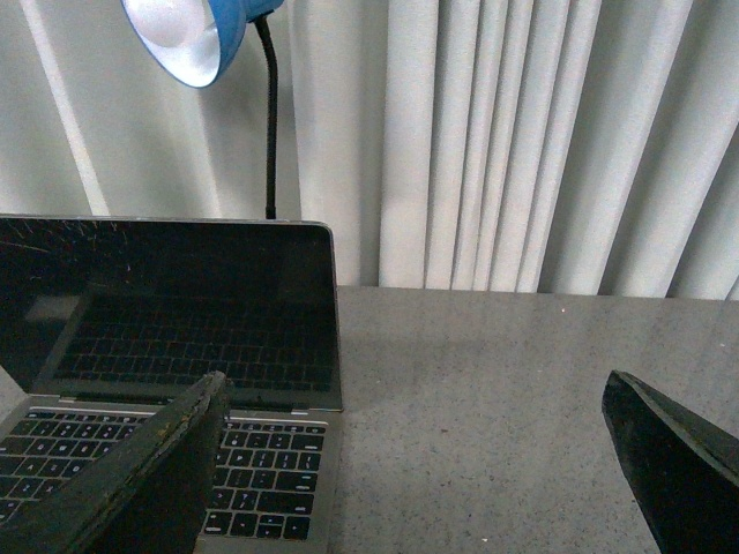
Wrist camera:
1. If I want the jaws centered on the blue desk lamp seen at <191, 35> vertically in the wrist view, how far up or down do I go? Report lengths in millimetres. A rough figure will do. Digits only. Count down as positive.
-59
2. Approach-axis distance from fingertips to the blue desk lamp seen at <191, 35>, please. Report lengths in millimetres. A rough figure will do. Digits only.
330
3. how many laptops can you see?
just one
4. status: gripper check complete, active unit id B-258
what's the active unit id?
the active unit id is B-258.
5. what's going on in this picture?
an open laptop sits on a speckled grey surface in front of pale curtains, with part of a blue lamp above it and two dark gripper fingers at the edges.
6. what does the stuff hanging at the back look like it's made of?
it looks like some kind of pale fabric.
